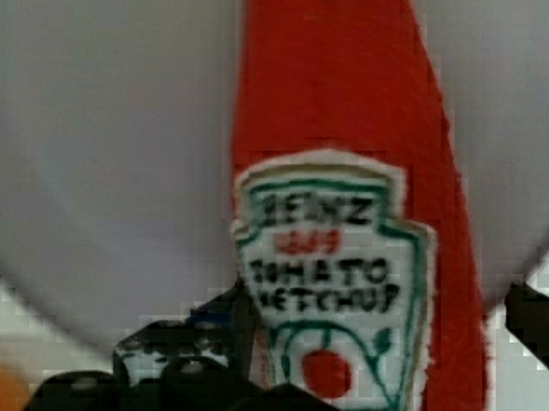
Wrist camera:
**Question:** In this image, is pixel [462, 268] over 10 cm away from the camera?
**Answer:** Yes

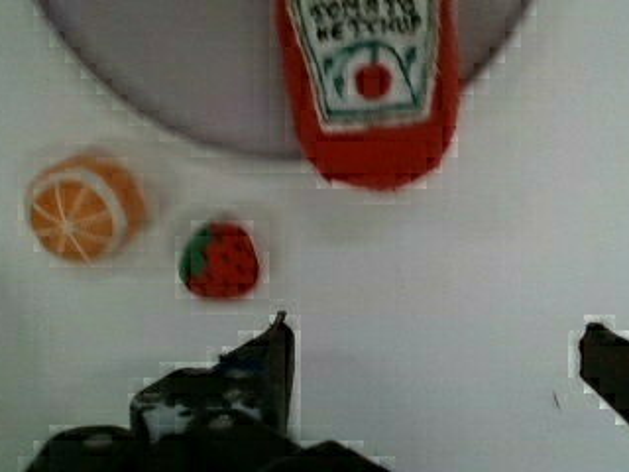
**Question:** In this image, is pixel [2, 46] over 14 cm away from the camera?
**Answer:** Yes

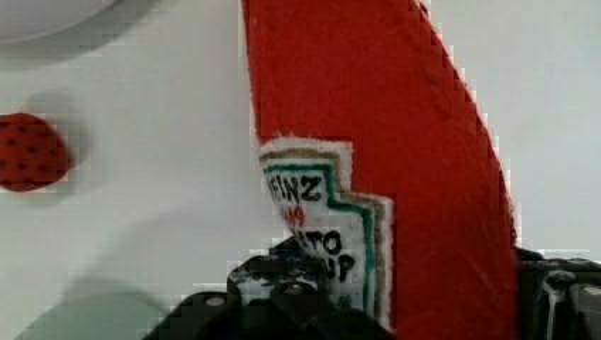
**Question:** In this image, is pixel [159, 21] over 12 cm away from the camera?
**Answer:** Yes

